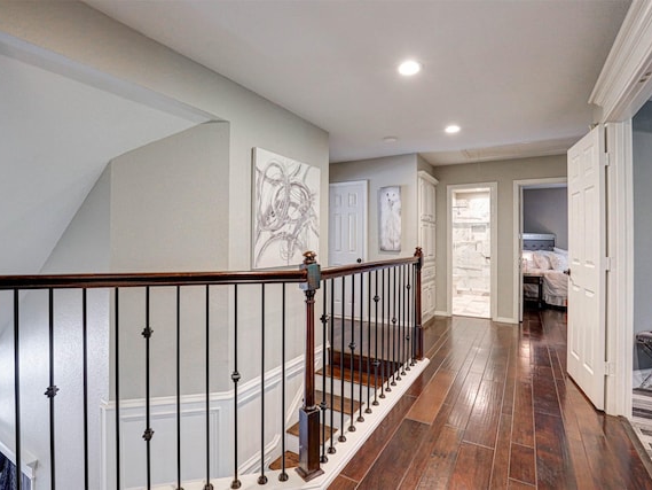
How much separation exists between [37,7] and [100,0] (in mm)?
267

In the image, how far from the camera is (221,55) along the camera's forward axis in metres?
2.21

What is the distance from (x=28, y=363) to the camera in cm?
320

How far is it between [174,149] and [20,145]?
88 centimetres

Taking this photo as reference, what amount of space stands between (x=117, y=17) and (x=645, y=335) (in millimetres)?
4313

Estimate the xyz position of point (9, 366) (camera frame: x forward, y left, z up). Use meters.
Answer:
(3.50, 3.17, -1.21)

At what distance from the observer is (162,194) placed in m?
2.56

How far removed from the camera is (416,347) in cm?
331

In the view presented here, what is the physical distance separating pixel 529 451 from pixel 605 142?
2.13 m

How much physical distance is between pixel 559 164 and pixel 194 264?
16.4ft

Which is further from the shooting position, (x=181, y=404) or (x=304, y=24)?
(x=181, y=404)

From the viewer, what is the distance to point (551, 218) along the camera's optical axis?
8.02m

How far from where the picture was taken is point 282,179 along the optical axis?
3.05 meters

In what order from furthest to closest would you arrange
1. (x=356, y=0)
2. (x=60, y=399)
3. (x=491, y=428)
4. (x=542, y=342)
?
(x=542, y=342)
(x=60, y=399)
(x=491, y=428)
(x=356, y=0)

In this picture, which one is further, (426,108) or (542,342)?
(542,342)

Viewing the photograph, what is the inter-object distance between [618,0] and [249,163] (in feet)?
7.51

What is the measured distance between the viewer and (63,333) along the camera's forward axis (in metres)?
2.85

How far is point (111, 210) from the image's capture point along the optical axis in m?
2.49

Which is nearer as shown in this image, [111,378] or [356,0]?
[356,0]

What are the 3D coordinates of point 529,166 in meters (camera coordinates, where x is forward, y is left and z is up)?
(5.15, -2.92, 1.12)

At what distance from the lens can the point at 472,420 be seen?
7.65 ft

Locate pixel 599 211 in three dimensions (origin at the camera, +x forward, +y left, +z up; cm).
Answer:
(257, -195, 24)

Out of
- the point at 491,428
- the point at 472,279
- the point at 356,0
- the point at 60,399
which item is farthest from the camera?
the point at 472,279
